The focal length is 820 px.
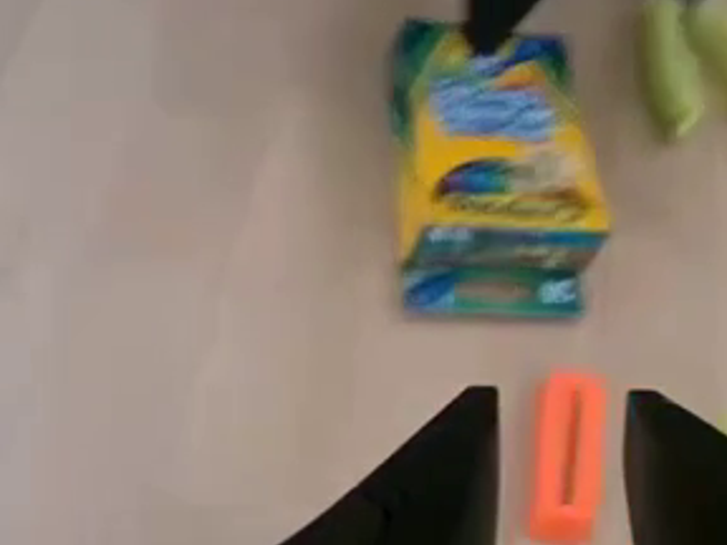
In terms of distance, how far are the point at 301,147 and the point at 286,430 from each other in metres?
0.11

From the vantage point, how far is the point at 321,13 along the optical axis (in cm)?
34.6

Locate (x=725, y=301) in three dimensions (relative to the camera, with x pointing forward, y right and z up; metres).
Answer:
(0.326, 0.153, -0.012)

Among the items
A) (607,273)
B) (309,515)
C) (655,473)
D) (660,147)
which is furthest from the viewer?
(660,147)

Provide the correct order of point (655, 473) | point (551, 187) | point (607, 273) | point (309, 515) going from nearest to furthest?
point (655, 473) < point (309, 515) < point (551, 187) < point (607, 273)

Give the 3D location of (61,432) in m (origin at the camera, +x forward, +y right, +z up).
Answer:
(0.261, -0.089, -0.048)

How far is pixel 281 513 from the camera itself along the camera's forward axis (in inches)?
10.30

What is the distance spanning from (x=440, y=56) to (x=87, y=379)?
0.542 ft

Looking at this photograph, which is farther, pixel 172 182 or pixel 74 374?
pixel 172 182

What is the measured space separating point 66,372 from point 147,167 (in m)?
0.08

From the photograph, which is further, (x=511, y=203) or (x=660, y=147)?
(x=660, y=147)

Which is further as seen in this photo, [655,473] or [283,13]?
[283,13]

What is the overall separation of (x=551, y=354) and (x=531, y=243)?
0.151 ft

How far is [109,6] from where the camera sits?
1.073 feet

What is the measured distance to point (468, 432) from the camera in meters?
0.09

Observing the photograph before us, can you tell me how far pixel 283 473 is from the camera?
267mm

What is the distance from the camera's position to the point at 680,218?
1.111ft

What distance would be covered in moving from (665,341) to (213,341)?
17.2 cm

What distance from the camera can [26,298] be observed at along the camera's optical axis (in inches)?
10.84

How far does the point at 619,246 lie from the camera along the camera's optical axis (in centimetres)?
32.6

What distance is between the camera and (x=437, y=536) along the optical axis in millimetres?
65

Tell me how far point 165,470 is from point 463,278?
11.9 cm

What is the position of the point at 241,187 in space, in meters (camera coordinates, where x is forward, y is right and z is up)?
(0.305, -0.043, 0.030)
